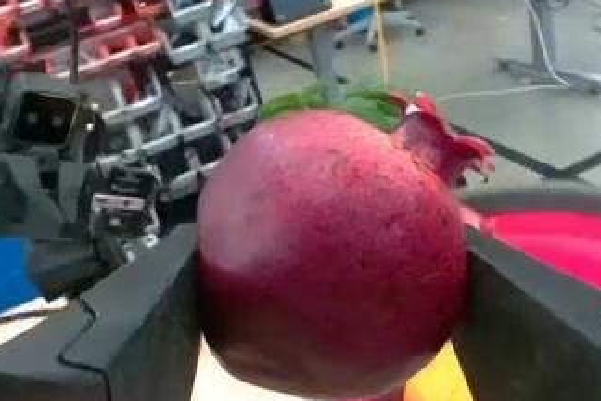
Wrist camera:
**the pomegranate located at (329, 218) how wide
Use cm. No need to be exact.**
Approximately 4 cm

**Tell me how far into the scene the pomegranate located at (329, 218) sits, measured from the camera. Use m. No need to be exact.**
Approximately 0.08 m

